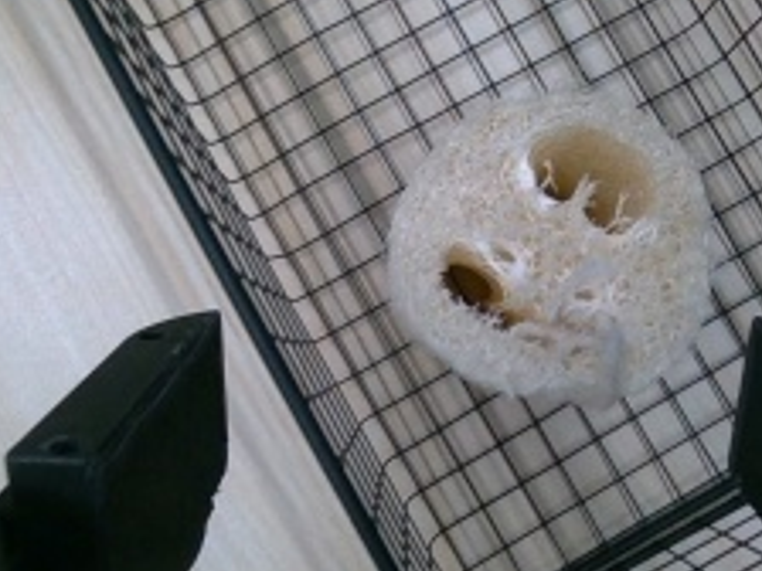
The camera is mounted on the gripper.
If you kept only the pixel columns with index below width / 2, would the loofah sponge still be visible?
=> no
If the loofah sponge were knocked straight sideways toward the farther of the photo's left and right edges, which edge would it head for, left or right?
=> left
